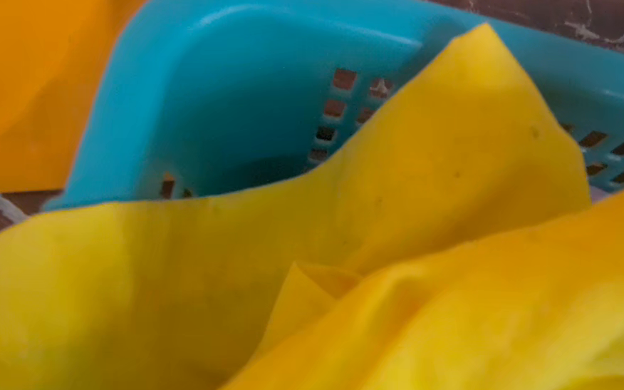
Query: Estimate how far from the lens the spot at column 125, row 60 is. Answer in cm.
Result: Somewhere near 10.6 cm.
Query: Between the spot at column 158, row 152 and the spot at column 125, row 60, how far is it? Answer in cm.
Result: The distance is about 2.1 cm.
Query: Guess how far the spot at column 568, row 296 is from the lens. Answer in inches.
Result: That's 2.8 in.
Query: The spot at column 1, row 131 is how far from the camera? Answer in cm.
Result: The spot at column 1, row 131 sits about 18.1 cm away.
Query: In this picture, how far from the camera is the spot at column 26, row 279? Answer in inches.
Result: The camera is 3.6 in from the spot at column 26, row 279.
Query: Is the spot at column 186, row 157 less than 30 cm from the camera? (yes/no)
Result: yes
